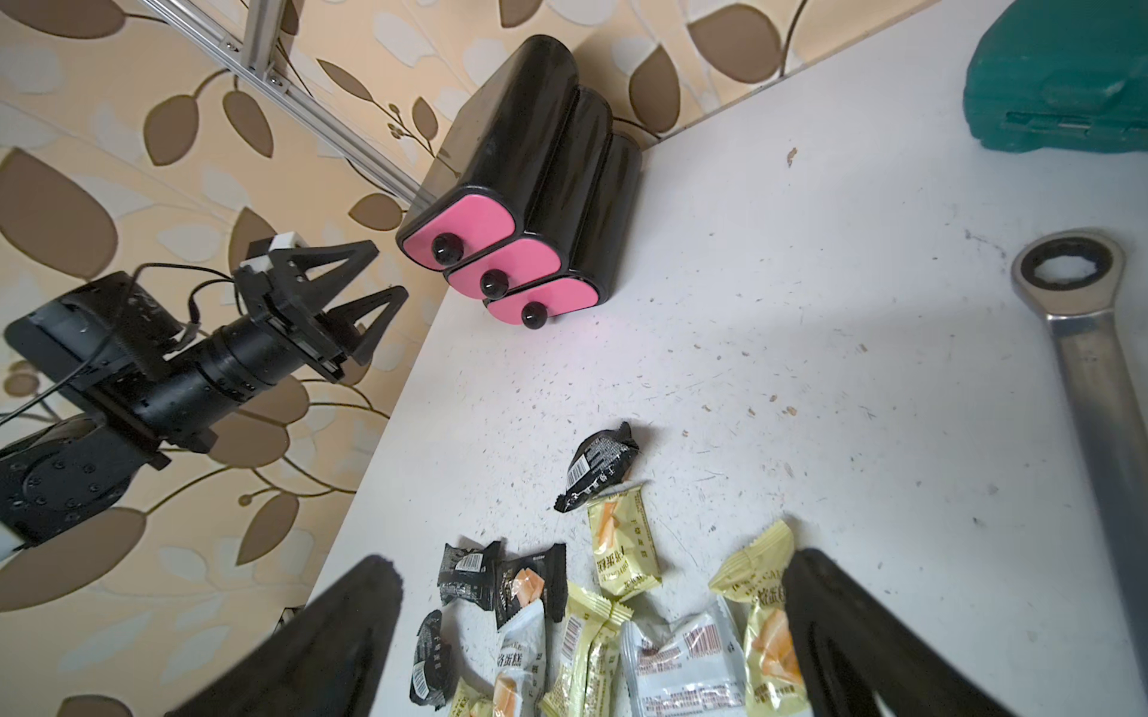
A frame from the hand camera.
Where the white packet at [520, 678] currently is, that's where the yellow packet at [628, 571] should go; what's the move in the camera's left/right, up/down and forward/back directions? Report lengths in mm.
75 to the left, 77 down, 12 forward
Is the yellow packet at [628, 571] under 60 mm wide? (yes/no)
Yes.
